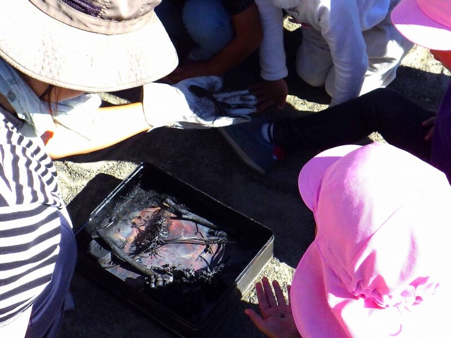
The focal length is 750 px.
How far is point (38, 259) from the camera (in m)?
0.963
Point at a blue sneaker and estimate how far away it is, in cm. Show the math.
Position in the image: (252, 145)
Edge pixels: (229, 125), (272, 164)
Size in pixels = √((272 − 229)² + (164 − 125)²) = 58 px
Actual size ≈ 10.7 cm
Depth = focal length × actual size / size in pixels = 750 × 10.7 / 58 = 138.4 cm
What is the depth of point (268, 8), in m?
1.373
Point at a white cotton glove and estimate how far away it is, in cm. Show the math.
Position in the image: (194, 105)
Edge pixels: (142, 103), (255, 105)
Size in pixels = √((255 − 142)² + (105 − 103)²) = 113 px
Actual size ≈ 20.5 cm
Depth = focal length × actual size / size in pixels = 750 × 20.5 / 113 = 136.1 cm
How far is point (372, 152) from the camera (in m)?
0.974
